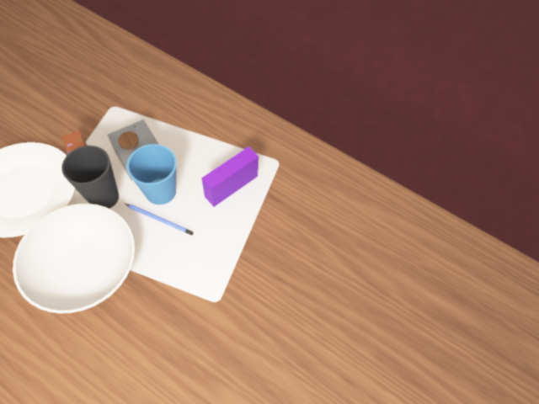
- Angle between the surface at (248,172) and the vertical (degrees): 0
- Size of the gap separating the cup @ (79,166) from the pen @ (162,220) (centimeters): 1.2
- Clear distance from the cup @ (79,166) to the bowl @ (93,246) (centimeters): 0.9
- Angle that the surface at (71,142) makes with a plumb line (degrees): 90
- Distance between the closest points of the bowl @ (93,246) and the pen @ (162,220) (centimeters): 4.6
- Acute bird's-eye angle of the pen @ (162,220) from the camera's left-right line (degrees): 24
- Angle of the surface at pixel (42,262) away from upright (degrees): 50
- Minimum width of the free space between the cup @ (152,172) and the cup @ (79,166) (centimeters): 2.2
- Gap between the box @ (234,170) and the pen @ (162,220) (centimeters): 5.4
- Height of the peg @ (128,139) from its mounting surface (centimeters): 0.6
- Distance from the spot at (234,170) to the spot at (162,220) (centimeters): 14.0
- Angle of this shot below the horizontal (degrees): 61
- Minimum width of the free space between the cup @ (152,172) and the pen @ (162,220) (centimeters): 1.6
